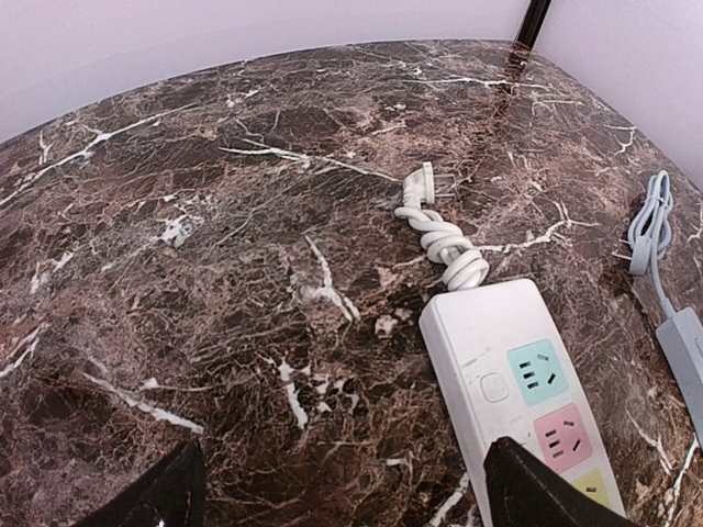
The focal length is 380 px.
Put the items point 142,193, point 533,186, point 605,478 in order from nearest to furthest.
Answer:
point 605,478
point 142,193
point 533,186

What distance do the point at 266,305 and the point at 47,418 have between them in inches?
6.22

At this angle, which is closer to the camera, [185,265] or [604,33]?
[185,265]

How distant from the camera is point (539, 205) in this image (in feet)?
1.026

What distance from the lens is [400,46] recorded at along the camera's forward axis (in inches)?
19.08

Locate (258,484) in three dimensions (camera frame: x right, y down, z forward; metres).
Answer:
(-0.043, 0.112, 0.167)

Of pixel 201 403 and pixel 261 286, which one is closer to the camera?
pixel 201 403

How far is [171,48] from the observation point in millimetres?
374

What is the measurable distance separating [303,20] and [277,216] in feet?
1.107

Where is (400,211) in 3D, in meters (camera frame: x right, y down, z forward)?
(0.042, -0.039, 0.270)

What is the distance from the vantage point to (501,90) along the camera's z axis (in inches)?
17.59

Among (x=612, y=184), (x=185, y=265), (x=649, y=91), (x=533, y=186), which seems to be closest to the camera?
(x=185, y=265)

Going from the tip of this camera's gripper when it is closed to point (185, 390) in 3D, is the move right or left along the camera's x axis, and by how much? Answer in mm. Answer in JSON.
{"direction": "left", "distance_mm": 90}

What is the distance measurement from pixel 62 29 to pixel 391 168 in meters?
0.392

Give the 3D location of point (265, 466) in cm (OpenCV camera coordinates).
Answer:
(-4.0, 10.4, 17.3)

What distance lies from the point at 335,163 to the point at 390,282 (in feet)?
0.400

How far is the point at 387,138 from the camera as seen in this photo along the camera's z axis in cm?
33.8

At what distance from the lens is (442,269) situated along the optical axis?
258 millimetres

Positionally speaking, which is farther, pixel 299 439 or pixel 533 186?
pixel 533 186

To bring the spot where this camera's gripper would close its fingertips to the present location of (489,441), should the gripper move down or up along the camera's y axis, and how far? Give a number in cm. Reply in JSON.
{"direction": "down", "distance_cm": 3.3}

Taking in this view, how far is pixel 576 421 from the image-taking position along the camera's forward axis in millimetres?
170

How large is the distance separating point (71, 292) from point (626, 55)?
0.883 meters

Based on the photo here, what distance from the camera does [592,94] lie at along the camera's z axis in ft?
1.718

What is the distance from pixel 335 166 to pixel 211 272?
0.452ft

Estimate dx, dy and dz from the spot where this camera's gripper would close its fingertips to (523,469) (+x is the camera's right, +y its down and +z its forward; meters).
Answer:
(0.040, -0.006, -0.020)

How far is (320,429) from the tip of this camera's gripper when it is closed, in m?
0.102

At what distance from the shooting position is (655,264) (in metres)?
0.260
